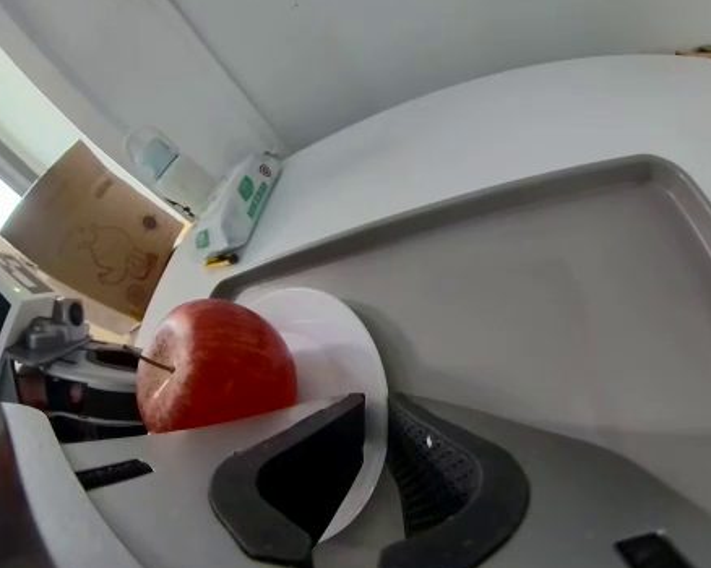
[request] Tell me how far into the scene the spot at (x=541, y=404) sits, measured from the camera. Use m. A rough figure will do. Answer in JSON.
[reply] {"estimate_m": 0.08}
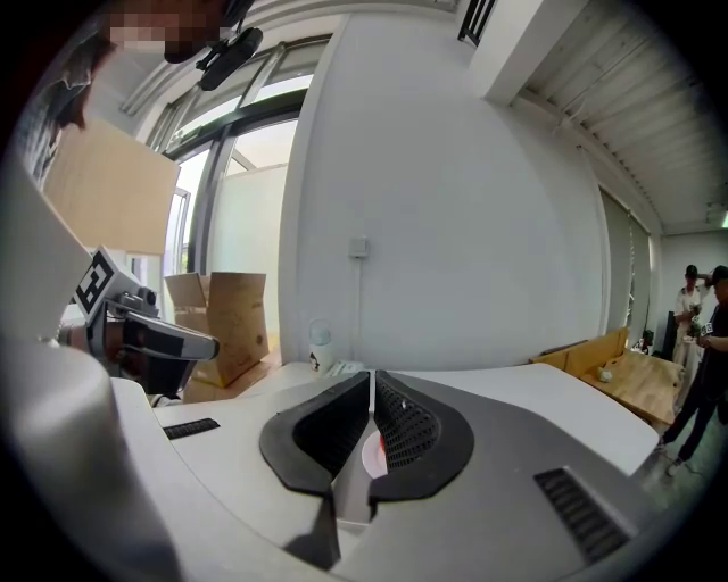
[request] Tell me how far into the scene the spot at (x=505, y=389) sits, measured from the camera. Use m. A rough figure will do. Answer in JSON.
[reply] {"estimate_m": 0.43}
